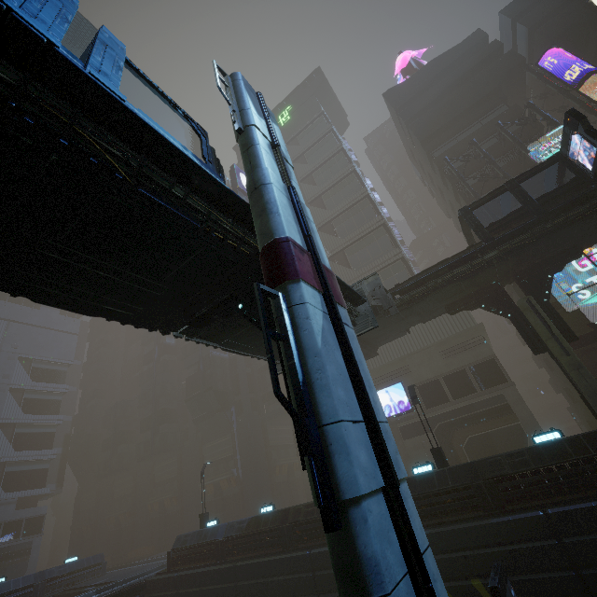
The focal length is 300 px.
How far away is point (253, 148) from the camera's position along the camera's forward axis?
310 inches

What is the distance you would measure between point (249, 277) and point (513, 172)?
108 ft

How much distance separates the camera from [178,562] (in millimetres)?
22547

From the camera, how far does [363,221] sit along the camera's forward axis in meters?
42.3

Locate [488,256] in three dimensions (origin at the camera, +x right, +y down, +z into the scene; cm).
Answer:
(1108, -242, 1742)

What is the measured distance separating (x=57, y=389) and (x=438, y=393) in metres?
68.3

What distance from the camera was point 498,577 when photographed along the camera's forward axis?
1093cm

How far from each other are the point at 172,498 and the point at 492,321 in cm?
6623

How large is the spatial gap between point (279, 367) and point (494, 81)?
127 feet

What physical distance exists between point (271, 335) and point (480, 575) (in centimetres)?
1617

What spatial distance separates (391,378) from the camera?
3528cm

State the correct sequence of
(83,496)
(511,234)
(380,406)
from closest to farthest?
1. (380,406)
2. (511,234)
3. (83,496)

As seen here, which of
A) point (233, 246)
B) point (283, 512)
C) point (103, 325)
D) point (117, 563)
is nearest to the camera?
point (233, 246)

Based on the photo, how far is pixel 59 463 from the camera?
183 ft

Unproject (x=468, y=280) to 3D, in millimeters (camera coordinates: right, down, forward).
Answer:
(10533, -1125, 18469)

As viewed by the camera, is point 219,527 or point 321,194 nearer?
point 219,527

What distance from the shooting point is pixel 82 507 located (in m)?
57.1

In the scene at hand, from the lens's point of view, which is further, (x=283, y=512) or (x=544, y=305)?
(x=283, y=512)

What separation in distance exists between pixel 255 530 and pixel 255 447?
20620mm

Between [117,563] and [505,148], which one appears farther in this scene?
[117,563]

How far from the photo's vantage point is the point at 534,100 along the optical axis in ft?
123

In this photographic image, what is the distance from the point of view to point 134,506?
4869 centimetres

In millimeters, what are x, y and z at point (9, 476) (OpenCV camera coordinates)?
(-46727, 28761, 48312)
